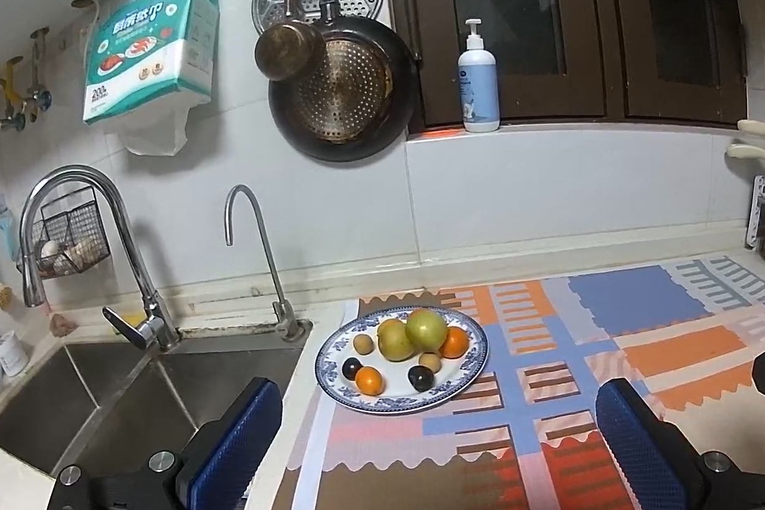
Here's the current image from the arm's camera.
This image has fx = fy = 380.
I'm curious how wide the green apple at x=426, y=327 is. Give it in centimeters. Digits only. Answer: 4.7
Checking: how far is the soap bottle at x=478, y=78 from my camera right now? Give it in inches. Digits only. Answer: 20.8
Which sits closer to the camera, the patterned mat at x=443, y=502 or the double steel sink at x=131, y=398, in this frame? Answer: patterned mat
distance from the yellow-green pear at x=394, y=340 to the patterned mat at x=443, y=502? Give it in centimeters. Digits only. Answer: 21.1
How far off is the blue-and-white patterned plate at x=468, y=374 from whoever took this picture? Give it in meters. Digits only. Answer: 0.417
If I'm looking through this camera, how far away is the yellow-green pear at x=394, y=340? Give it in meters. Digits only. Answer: 0.450
